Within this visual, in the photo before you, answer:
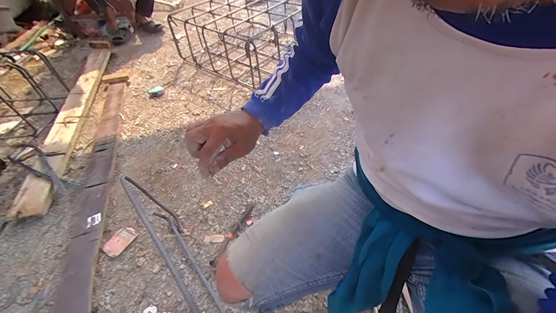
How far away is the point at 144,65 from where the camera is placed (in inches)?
66.01

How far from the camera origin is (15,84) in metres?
1.204

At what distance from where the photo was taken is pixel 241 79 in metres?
1.403

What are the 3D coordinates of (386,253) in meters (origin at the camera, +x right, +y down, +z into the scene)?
(0.163, 0.146, 0.368)

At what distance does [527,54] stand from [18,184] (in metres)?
1.315

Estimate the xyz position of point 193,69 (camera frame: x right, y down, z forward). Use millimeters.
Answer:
(-545, -558, 1562)

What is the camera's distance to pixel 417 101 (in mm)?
216

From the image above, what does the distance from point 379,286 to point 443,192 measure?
0.213 m

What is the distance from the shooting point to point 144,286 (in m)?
0.666

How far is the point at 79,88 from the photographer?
1278 mm

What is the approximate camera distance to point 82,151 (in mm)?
1021

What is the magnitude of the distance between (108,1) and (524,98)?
292.2 centimetres

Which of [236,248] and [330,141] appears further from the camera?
[330,141]

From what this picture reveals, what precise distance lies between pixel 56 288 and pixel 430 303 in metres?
0.891

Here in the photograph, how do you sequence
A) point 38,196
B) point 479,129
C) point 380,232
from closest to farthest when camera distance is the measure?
point 479,129, point 380,232, point 38,196

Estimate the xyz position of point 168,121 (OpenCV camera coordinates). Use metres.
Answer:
(-0.532, -0.169, 1.182)

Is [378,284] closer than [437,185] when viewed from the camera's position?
No

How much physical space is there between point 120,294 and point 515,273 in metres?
0.824

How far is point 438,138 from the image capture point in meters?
0.223

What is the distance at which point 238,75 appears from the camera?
144.6 centimetres

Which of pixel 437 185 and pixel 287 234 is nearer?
pixel 437 185

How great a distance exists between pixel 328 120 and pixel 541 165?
936 mm

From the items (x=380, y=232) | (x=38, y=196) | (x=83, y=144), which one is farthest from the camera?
(x=83, y=144)
